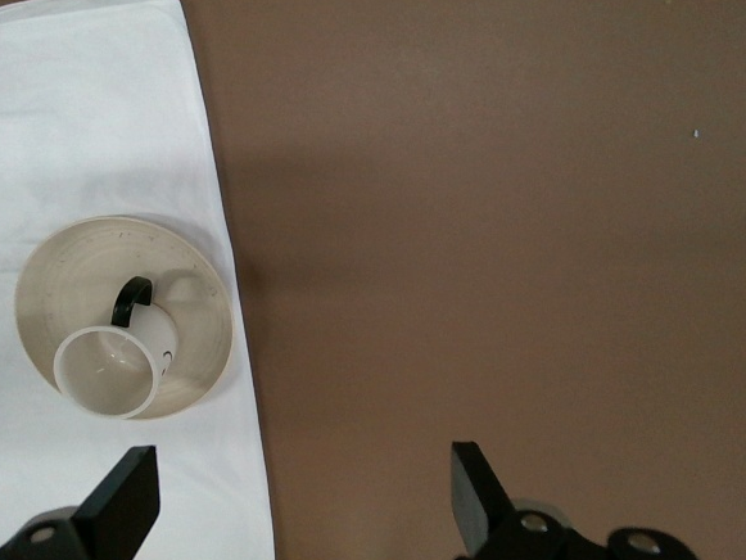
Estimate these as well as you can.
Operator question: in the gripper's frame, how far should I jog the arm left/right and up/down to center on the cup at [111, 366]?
23.2 centimeters left, then 8.6 centimeters down
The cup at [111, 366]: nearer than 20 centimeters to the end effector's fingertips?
No
